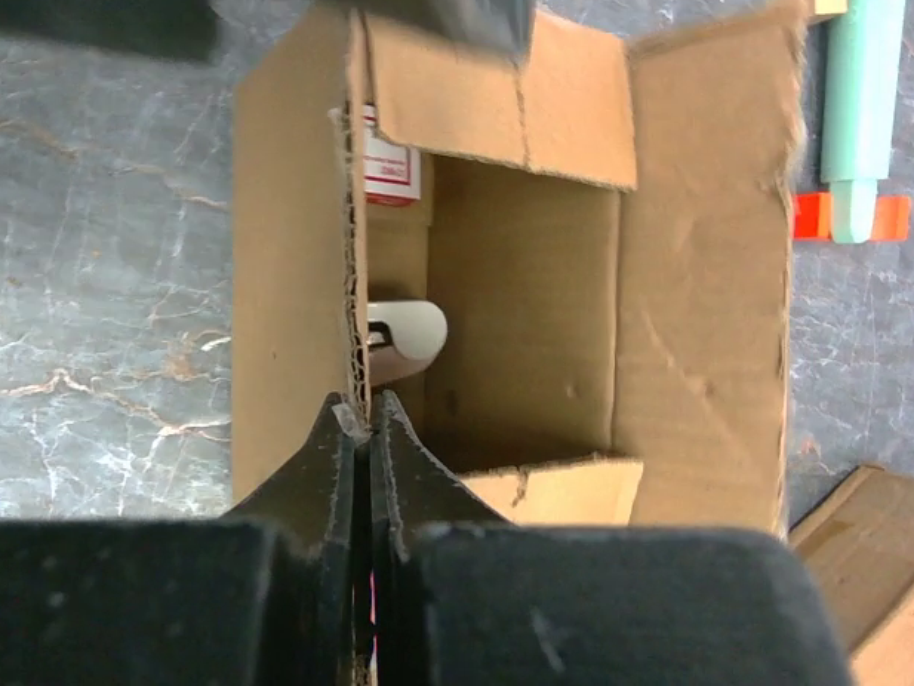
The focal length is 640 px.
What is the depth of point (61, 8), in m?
0.10
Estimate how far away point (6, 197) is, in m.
0.25
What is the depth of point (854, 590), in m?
0.35
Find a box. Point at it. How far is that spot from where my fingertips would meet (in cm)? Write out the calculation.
Where the fingertips would meet: at (364, 404), depth ≈ 15.0 cm
Box: at (590, 234), depth ≈ 21.0 cm
Forward = object depth − fingertip depth = 21.0 − 15.0 = 6.0 cm
Right of the fingertips ≈ 7.3 cm
Down from the fingertips ≈ -4.9 cm
Distance = √(forward² + right² + down²) = √(6.0² + 7.3² + (-4.9)²) = 10.6 cm
